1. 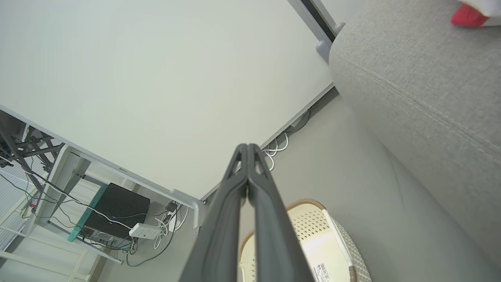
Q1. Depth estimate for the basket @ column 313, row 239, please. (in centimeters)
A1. Depth: 54.3 cm.

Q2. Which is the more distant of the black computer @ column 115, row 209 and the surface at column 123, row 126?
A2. It's the black computer @ column 115, row 209.

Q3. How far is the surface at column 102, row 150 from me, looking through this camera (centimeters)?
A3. I'd estimate 84.1 cm.

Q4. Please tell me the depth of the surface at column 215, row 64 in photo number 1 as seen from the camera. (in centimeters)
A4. Around 68.3 cm.

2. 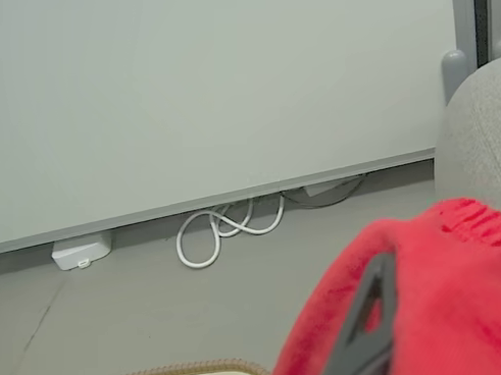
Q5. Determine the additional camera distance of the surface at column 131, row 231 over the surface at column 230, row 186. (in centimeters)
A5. Roughly 15.9 cm.

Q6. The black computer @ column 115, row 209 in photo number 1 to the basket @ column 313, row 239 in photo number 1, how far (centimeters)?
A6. approx 195.6 cm

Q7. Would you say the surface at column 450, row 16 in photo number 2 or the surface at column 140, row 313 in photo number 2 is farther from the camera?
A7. The surface at column 140, row 313 in photo number 2, by depth.

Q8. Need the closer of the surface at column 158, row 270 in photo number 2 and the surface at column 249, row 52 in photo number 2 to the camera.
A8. The surface at column 249, row 52 in photo number 2, by the look of it.

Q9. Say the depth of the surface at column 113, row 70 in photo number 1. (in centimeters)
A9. Close to 65.4 cm.

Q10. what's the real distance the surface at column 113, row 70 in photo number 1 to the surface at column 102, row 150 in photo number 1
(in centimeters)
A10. Looks like 39.0 cm.

